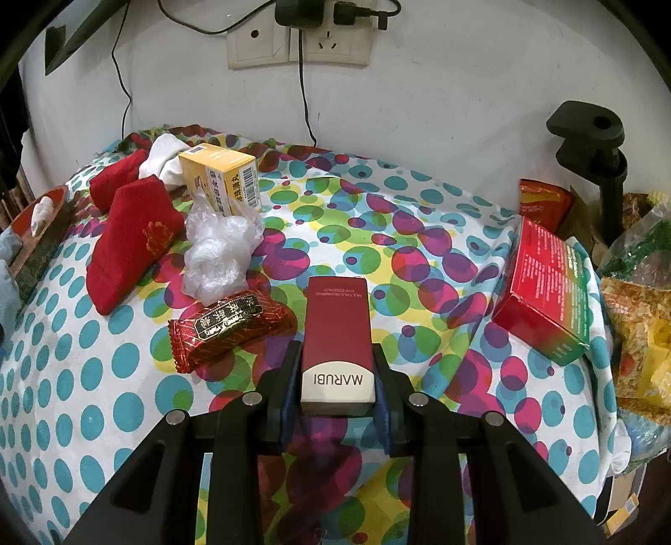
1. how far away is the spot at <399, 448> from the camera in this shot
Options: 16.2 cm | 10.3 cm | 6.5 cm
6.5 cm
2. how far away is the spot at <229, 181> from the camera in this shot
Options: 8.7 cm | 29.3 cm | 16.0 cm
16.0 cm
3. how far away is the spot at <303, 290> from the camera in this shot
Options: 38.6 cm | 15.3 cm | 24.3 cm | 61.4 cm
15.3 cm
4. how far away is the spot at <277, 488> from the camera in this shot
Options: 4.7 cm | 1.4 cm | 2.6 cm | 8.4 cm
8.4 cm
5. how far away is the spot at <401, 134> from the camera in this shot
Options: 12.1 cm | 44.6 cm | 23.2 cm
23.2 cm
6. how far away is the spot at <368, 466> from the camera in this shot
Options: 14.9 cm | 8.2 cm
8.2 cm
